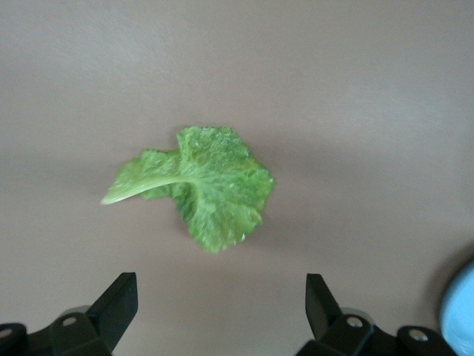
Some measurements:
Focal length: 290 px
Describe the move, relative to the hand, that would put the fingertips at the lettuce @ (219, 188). 0.4 inches to the left / 1.7 inches up / 5.6 inches forward.
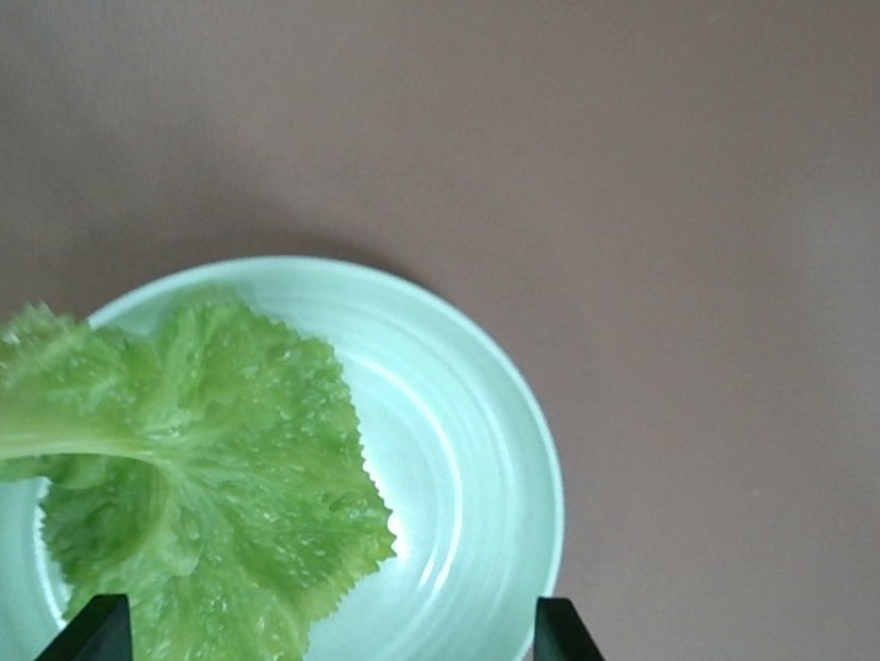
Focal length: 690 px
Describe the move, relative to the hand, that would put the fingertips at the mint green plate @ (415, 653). 1.0 inches to the right / 2.1 inches down / 3.8 inches forward.
